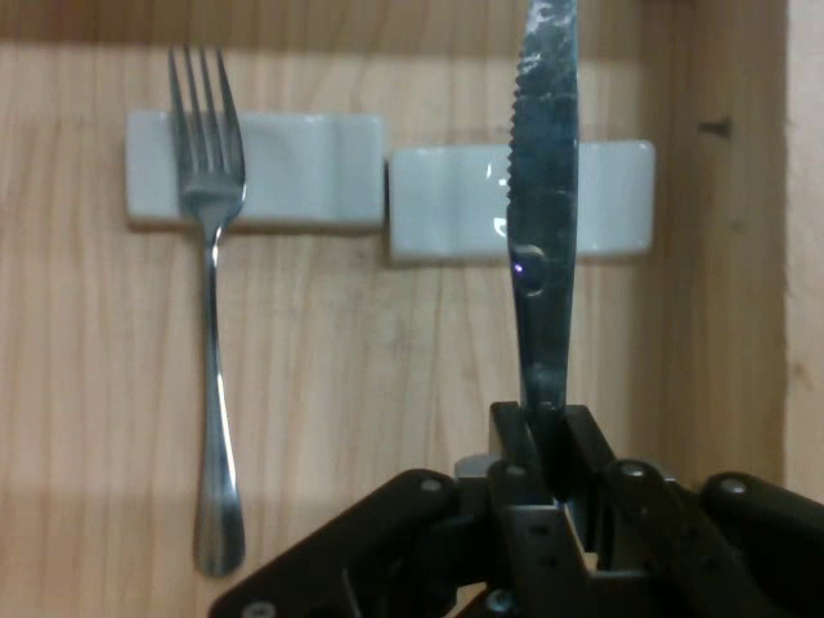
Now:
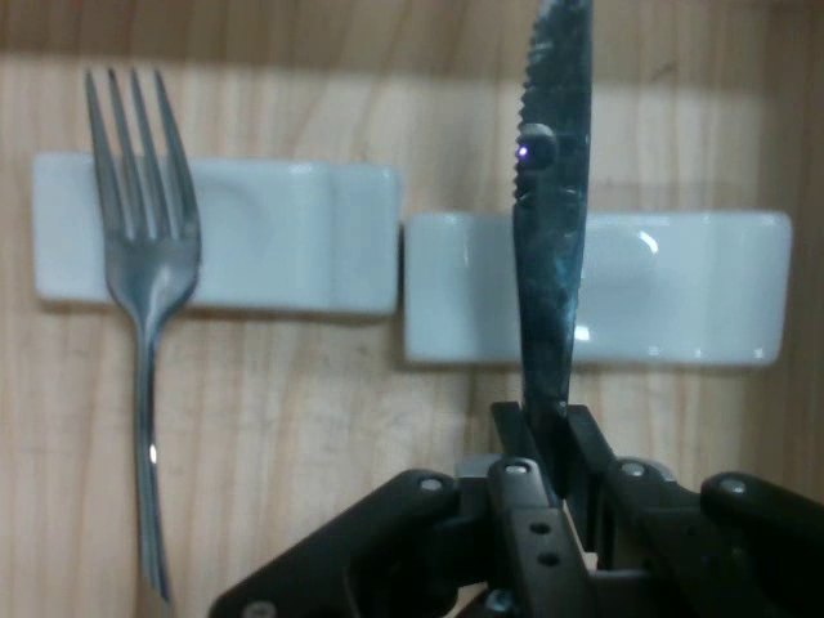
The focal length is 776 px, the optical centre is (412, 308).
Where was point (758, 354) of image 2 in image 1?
[640, 242]
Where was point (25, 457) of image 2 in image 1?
[118, 337]
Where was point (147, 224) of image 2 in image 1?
[207, 161]
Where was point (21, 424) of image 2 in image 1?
[114, 313]
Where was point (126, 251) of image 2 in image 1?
[193, 181]
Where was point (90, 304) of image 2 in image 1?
[166, 223]
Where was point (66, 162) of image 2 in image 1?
[149, 117]
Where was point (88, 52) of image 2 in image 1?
[157, 41]
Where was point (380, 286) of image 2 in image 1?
[372, 205]
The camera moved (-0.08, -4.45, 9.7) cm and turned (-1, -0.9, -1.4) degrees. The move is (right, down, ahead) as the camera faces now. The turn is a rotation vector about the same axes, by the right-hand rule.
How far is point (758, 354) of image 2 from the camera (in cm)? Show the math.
In image 1: (640, 242)
Lens distortion: small
Without the rotation = (640, 242) rotated by (1, 0.9, 1.4) degrees = (655, 234)
Disparity in y = 234 - 354 = -120 px
Pixels from centre = 234 - 308 = -74 px
Depth = (focal length * move down - pixels from centre * move ahead) / disparity = (776 * (-4.45) - (-74) * 9.7) / (-120) = (-3453.2 - (-717.8)) / (-120) = -2735.4 / (-120) = 22.8 cm
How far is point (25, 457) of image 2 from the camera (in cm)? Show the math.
In image 1: (118, 337)
Lens distortion: small
Without the rotation = (118, 337) rotated by (1, 0.9, 1.4) degrees = (132, 316)
Disparity in y = 316 - 457 = -141 px
Pixels from centre = 316 - 308 = 8 px
Depth = (focal length * move down - pixels from centre * move ahead) / disparity = (776 * (-4.45) - 8 * 9.7) / (-141) = (-3453.2 - 77.6) / (-141) = -3530.8 / (-141) = 25.0 cm
